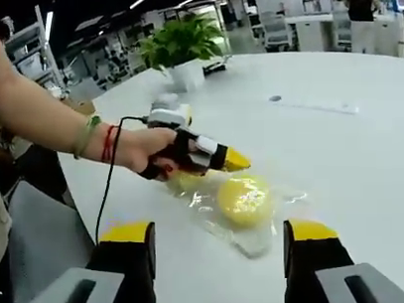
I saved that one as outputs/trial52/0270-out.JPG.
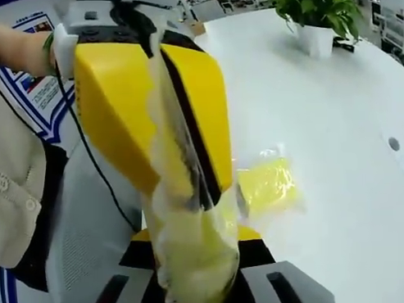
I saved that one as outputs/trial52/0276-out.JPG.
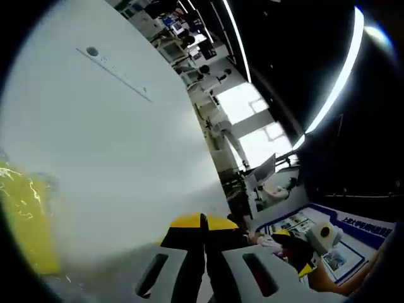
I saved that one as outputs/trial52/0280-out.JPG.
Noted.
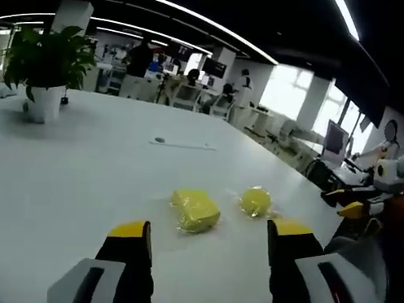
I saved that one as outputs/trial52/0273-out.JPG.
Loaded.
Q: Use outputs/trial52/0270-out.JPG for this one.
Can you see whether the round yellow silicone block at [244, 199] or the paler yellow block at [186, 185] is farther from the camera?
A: the paler yellow block
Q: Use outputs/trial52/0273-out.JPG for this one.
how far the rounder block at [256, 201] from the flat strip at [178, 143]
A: approximately 0.386 meters
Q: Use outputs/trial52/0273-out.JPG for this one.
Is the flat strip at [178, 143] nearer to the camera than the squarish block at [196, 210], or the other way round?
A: the squarish block
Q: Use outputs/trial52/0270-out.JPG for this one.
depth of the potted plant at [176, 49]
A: approximately 0.745 meters
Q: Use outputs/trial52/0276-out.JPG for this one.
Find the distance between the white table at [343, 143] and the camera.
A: approximately 0.271 meters
